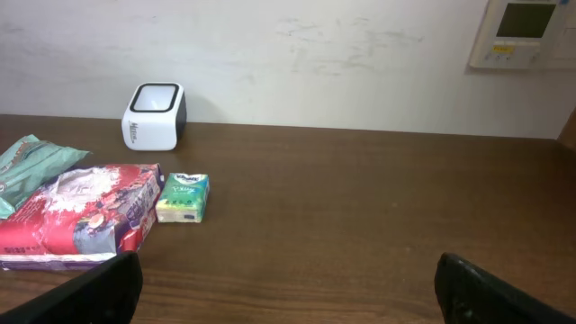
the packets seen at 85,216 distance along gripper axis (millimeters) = 154
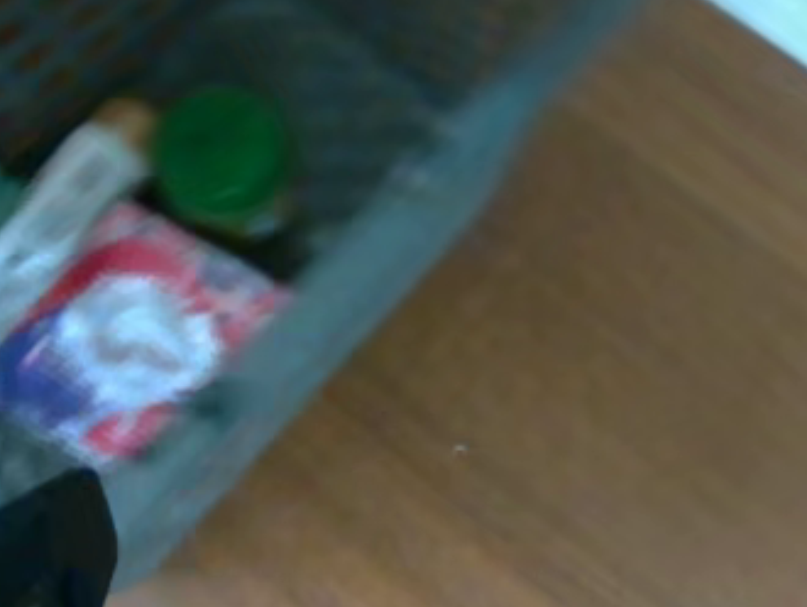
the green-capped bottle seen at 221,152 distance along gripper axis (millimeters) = 325
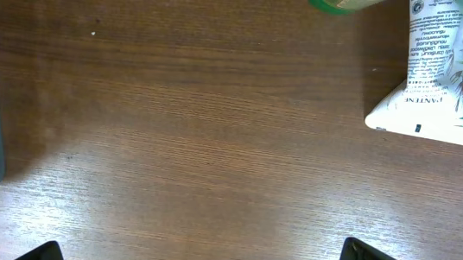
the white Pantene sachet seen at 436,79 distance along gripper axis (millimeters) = 124
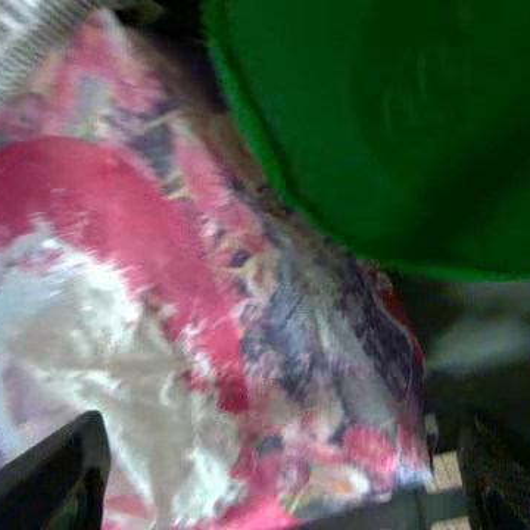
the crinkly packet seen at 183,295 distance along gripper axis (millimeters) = 15
